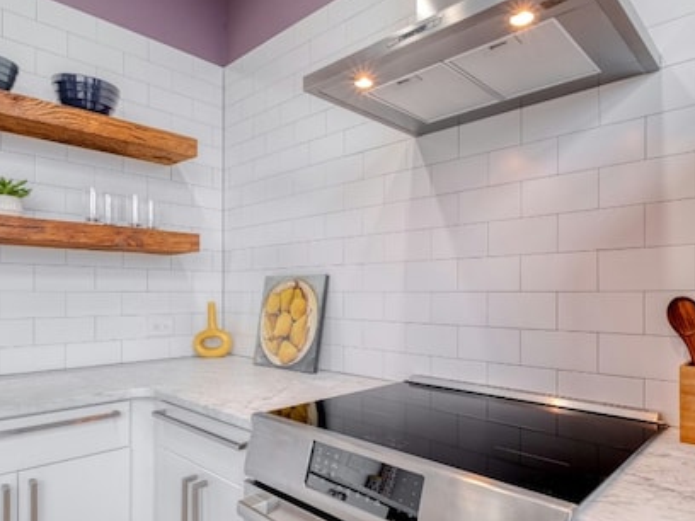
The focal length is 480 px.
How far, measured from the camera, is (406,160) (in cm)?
172

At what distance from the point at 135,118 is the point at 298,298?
119 centimetres

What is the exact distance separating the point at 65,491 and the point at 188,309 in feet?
3.58

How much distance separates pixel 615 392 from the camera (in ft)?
3.77

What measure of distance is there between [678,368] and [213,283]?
6.92 feet

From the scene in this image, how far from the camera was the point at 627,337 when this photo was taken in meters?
1.14

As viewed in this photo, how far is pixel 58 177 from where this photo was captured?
7.02ft

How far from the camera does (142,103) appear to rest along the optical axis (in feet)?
7.91

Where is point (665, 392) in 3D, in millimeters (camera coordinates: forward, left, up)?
(1075, -766, -318)

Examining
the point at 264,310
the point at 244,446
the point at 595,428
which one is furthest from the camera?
the point at 264,310

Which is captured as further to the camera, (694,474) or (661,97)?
(661,97)

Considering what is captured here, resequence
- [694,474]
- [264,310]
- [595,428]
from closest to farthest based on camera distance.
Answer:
[694,474]
[595,428]
[264,310]

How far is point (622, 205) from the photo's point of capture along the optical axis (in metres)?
1.19

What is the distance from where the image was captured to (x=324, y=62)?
2070mm

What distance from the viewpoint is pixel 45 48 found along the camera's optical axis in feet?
7.04

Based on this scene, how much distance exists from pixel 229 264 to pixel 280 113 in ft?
2.65

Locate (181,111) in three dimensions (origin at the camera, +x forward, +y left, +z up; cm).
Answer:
(254, 82, 74)

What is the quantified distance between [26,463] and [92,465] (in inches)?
7.0

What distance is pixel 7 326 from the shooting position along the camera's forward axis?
1949mm

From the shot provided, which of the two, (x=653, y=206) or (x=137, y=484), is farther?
(x=137, y=484)

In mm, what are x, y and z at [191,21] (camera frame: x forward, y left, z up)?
(2595, 774, 1197)

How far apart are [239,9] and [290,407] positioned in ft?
7.10

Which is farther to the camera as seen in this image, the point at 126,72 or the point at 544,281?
the point at 126,72
